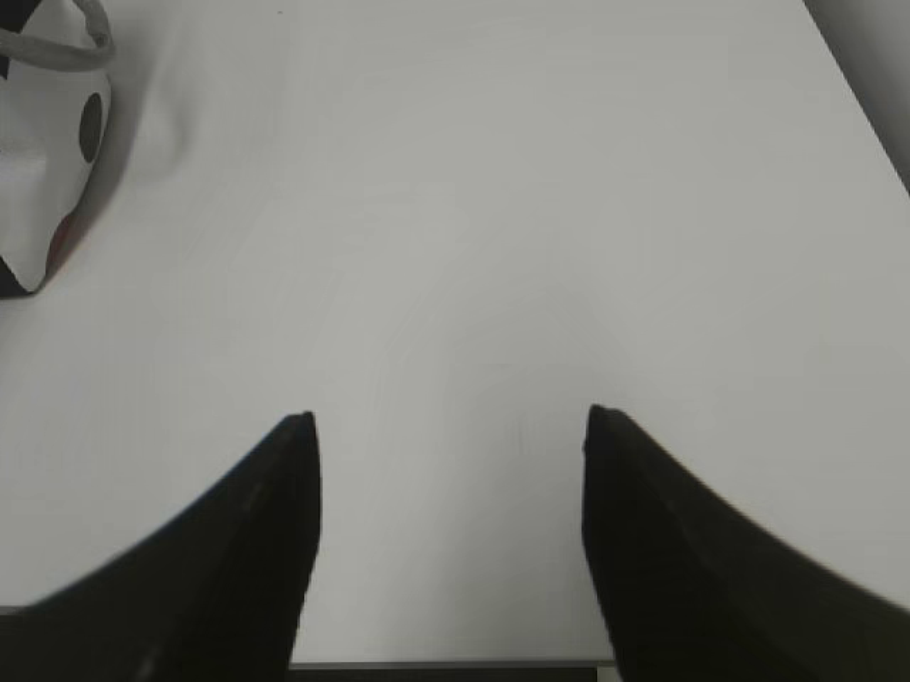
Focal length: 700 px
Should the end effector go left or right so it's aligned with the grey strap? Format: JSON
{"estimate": "left"}

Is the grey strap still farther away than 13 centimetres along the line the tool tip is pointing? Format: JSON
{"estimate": true}

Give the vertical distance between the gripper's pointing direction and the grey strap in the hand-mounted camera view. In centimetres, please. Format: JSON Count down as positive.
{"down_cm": -4.7}

